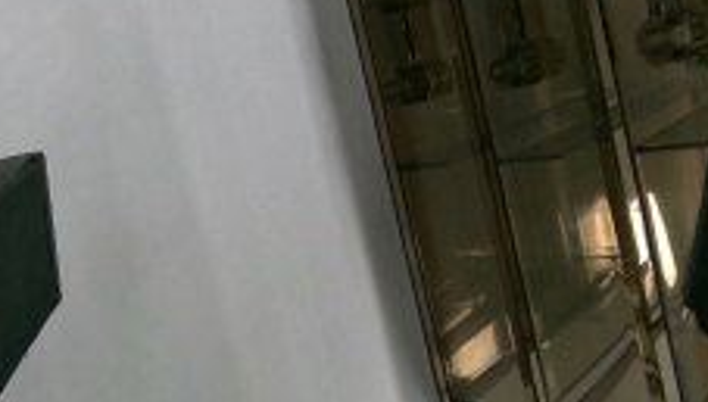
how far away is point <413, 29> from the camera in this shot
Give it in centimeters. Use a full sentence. From where the picture was taken, point <413, 29> is about 18 cm away.
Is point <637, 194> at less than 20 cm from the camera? yes
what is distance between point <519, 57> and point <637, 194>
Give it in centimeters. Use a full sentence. A string stretched from point <519, 57> to point <637, 194> would measure 4 cm.
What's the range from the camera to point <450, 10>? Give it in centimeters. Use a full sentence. Seen from the camera, point <450, 10> lies at a depth of 17 cm.
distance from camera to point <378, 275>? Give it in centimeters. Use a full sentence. The range from the camera to point <378, 275> is 20 cm.
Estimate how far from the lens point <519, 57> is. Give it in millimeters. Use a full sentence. Point <519, 57> lies at roughly 159 mm from the camera.
